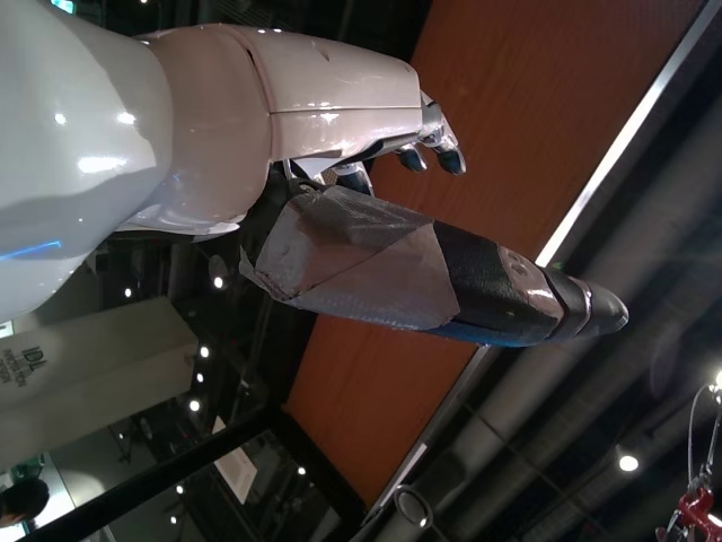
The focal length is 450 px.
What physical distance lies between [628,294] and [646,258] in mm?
234

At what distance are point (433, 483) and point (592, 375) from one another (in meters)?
1.682

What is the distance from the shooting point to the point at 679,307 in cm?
240.0

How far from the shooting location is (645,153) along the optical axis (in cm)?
241.2

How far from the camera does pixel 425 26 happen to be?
1.663ft

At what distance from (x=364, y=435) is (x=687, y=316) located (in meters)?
2.367

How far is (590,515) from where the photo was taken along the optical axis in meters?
2.941

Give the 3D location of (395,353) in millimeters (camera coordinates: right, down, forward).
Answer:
(35, 119, 647)

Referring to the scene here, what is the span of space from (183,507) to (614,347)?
12.267ft

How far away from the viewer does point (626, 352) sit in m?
2.639

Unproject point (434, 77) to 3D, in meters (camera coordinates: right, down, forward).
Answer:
(0.073, -0.223, 0.514)

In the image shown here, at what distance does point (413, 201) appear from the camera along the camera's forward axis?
0.569 metres

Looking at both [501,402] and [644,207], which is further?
[501,402]

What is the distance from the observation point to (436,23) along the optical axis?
0.499m

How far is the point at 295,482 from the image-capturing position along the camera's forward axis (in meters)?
3.772

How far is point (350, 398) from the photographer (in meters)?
0.745

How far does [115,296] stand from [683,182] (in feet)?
17.168

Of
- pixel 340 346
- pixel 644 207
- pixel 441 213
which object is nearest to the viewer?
pixel 441 213

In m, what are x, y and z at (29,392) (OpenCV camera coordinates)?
(-3.220, 1.141, 4.184)

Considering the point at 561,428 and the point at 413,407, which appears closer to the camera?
the point at 413,407

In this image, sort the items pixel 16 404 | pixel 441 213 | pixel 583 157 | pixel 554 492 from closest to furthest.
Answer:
pixel 583 157 < pixel 441 213 < pixel 554 492 < pixel 16 404

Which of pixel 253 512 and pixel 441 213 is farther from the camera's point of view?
pixel 253 512

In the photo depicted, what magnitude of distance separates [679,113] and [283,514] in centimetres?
410.0
